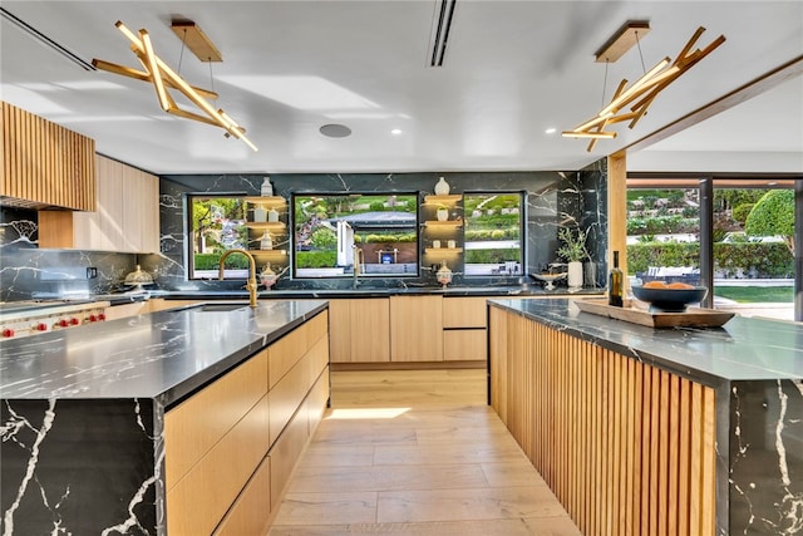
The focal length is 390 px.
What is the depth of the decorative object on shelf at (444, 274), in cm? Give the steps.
Edges: (443, 261), (443, 288)
Physical span ≈ 34.1 cm
Span in the image = 288 - 261 = 27 px
Distance = focal length · physical span / span in the image = 390 · 34.1 / 27 = 492.6 cm
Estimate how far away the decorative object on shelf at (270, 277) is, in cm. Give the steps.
Edges: (268, 262), (267, 289)
Physical span ≈ 34.2 cm
Span in the image = √((268 - 267)² + (289 - 262)²) = 27 px
Distance = focal length · physical span / span in the image = 390 · 34.2 / 27 = 494.0 cm
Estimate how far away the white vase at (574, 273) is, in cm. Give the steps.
Edges: (575, 261), (575, 290)
Physical span ≈ 35.4 cm
Span in the image = 290 - 261 = 29 px
Distance = focal length · physical span / span in the image = 390 · 35.4 / 29 = 476.1 cm
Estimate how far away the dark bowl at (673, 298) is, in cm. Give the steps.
Edges: (632, 292), (706, 293)
Physical span ≈ 30.7 cm
Span in the image = √((706 - 632)² + (293 - 292)²) = 74 px
Distance = focal length · physical span / span in the image = 390 · 30.7 / 74 = 161.8 cm
